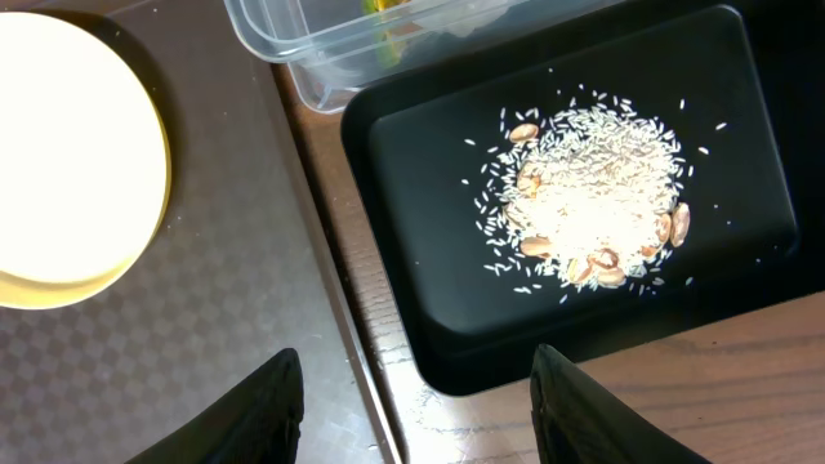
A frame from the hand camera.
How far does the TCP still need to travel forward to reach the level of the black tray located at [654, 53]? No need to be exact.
22 centimetres
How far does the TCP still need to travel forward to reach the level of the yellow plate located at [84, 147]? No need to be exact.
20 centimetres
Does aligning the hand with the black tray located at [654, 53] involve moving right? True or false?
true
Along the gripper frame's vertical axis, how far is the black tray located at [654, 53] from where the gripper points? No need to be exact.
6 centimetres up
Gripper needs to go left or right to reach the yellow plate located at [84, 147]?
left
